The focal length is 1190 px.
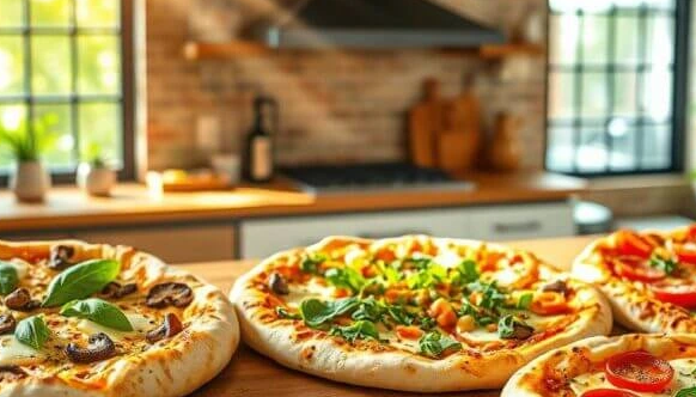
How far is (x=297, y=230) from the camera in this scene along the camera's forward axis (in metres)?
4.54

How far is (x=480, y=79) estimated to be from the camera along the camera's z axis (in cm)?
564

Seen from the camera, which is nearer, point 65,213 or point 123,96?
point 65,213

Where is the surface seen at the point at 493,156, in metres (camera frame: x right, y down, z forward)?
(0.68, -0.20, 5.53)

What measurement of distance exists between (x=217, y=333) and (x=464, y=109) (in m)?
3.66

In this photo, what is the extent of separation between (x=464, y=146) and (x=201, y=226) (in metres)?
1.60

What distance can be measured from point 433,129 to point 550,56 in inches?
34.1

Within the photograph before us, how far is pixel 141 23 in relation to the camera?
16.3ft

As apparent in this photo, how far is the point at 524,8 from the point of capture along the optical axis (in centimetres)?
565

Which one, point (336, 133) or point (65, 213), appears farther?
point (336, 133)

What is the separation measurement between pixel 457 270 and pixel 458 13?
2857mm

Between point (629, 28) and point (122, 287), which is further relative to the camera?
point (629, 28)

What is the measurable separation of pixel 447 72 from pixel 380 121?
41 cm

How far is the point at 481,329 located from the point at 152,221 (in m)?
2.37

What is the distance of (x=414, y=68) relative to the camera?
551 cm

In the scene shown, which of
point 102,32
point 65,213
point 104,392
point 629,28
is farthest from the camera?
point 629,28

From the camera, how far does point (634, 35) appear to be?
6.21m

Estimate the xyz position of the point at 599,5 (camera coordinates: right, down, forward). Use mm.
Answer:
(1293, -992, 6061)

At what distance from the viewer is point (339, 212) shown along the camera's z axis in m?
4.58

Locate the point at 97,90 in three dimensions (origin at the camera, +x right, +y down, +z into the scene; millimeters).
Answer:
(-1064, -460, 5079)

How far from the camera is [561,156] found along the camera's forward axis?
6144mm

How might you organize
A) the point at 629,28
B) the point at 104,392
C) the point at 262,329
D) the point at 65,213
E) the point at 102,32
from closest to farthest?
the point at 104,392 < the point at 262,329 < the point at 65,213 < the point at 102,32 < the point at 629,28

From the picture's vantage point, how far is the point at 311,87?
5.31 meters
